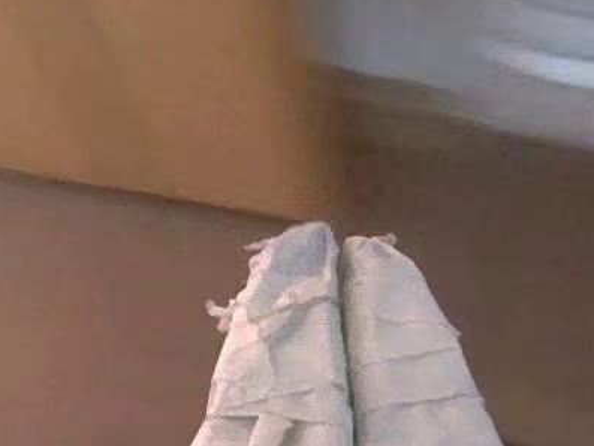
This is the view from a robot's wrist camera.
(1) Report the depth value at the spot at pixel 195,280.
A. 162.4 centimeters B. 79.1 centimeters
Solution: B
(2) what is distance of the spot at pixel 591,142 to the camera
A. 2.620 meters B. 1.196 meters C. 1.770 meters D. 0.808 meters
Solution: D
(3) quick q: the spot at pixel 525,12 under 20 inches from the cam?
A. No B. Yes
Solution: A
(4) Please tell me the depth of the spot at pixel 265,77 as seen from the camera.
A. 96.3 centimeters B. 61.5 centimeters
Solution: B
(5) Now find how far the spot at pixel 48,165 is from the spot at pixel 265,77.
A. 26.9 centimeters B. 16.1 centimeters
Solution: A
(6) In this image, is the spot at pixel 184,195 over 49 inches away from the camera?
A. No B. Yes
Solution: A
